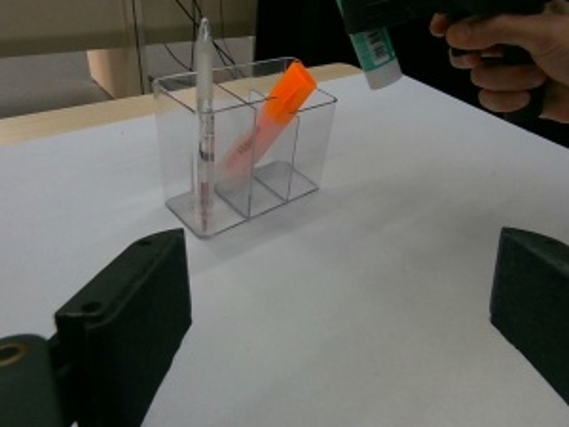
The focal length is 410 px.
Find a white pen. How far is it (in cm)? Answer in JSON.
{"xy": [203, 46], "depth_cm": 28.2}
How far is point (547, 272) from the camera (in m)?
0.082
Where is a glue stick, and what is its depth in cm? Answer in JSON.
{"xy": [372, 42], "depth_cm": 28.3}
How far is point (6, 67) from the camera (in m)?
2.073
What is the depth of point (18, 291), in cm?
25.1
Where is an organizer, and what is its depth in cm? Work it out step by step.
Location: (256, 183)
Edges: (162, 160), (329, 133)
Span in the image = sqrt((329 - 162)^2 + (160 - 133)^2) = 169 px
True span: about 13.2 cm
Distance from the camera = focal length * true span / span in the image = 410 * 13.2 / 169 = 32.0 cm
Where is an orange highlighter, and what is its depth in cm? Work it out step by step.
Location: (296, 84)
Edges: (229, 175), (306, 71)
Span in the image = sqrt((306 - 229)^2 + (175 - 71)^2) = 129 px
True span: about 9.0 cm
Distance from the camera = focal length * true span / span in the image = 410 * 9.0 / 129 = 28.6 cm
